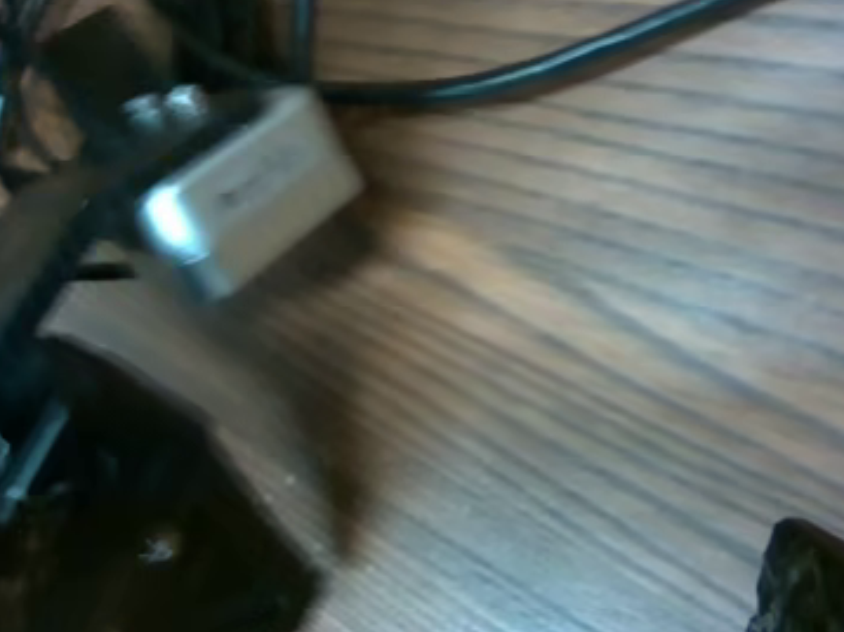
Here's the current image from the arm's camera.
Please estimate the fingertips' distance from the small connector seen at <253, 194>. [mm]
Roughly 79 millimetres

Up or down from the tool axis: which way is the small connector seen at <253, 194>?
Up

